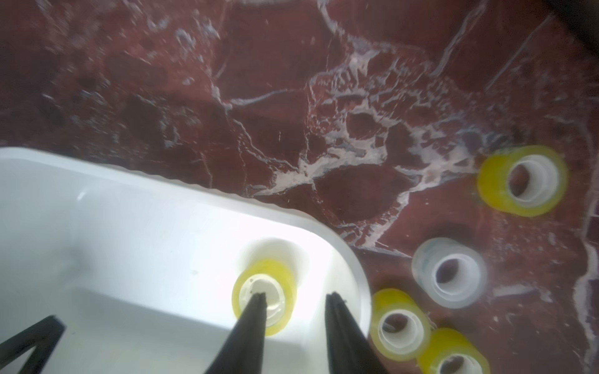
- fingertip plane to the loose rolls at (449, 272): 6.6 cm
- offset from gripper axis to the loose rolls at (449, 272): 13.0 cm right, 5.4 cm down
